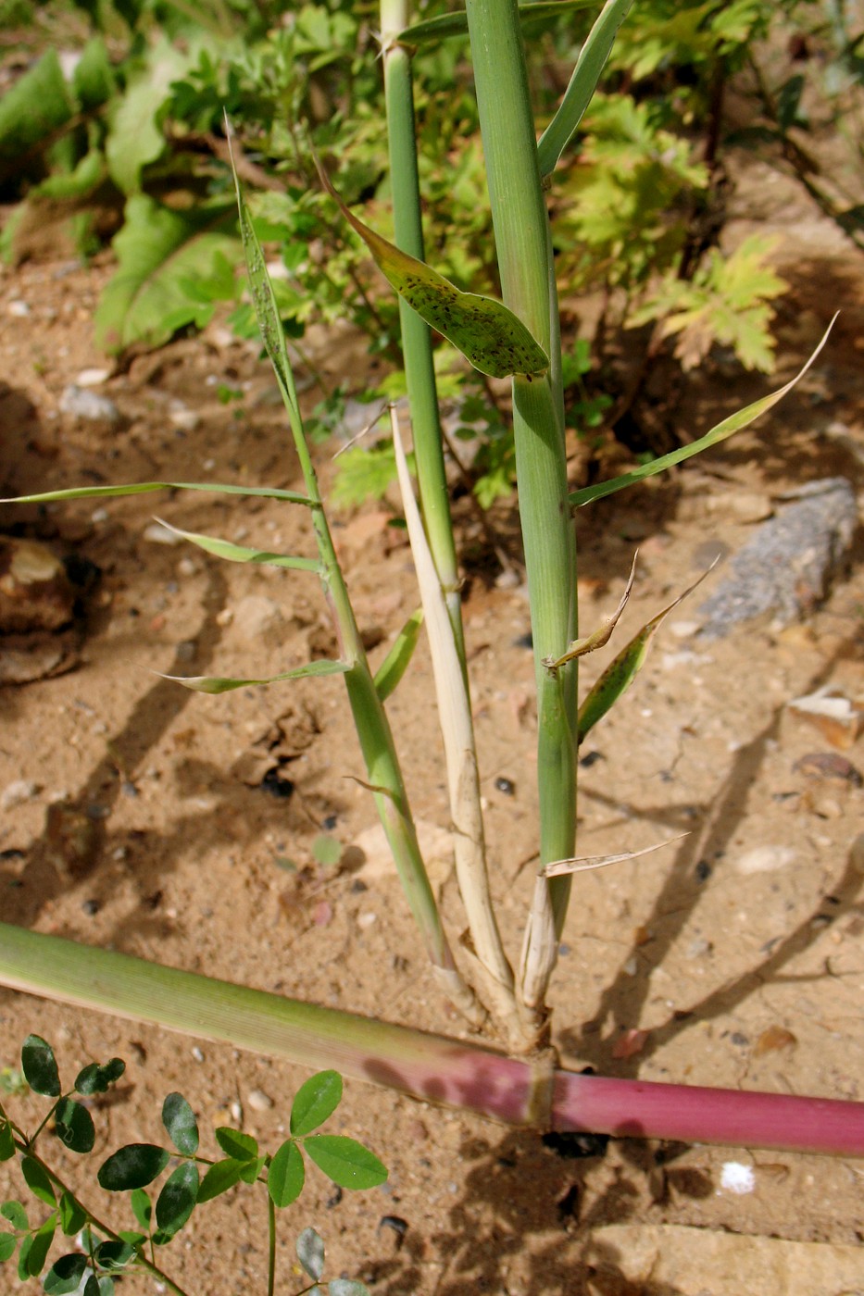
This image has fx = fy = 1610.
Tell me which is bigger: the spotted green leaf at x=453, y=307 or the pale green stem segment at x=358, y=663.
=> The pale green stem segment
I'd like to know which is nearer the camera: the spotted green leaf at x=453, y=307 or the pale green stem segment at x=358, y=663.
=> The spotted green leaf
